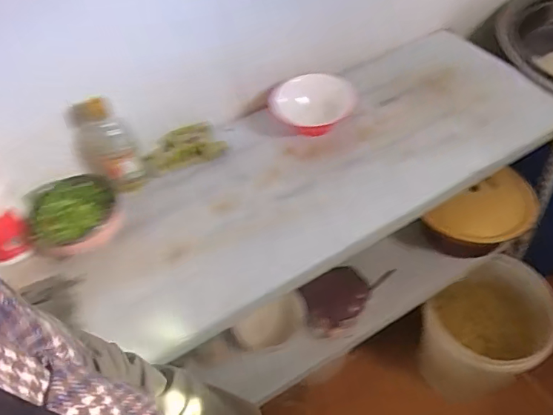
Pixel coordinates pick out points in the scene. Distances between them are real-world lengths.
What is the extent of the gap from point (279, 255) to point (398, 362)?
0.779 meters

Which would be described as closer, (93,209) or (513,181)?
(93,209)

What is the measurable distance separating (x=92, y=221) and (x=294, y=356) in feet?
1.620

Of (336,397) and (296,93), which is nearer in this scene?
(296,93)

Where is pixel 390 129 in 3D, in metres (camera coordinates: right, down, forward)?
(0.234, -0.160, 0.921)

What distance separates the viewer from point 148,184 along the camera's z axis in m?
0.876

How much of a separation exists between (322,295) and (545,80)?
70.4 cm

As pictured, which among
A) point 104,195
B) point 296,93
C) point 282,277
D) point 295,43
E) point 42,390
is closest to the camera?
point 42,390

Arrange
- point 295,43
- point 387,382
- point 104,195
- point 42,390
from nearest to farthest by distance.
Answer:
1. point 42,390
2. point 104,195
3. point 295,43
4. point 387,382

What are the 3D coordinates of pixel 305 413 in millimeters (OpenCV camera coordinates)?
(85, 608, 1338)

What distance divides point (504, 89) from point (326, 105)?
1.249 ft

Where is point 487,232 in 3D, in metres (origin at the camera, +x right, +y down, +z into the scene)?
(0.465, 0.055, 0.976)

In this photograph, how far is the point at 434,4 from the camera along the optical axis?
131.0 centimetres

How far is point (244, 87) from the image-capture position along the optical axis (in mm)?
981

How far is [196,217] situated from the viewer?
82.0 centimetres

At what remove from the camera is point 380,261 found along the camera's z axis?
3.579 feet

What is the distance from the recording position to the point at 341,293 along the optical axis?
97.7 centimetres

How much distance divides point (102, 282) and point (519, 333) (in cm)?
107.0

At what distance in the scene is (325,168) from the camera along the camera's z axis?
87.3 cm

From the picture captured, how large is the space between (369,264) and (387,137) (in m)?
0.335

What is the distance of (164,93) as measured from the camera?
0.990 m

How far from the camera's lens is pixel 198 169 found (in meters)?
0.893

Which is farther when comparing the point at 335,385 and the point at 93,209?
the point at 335,385
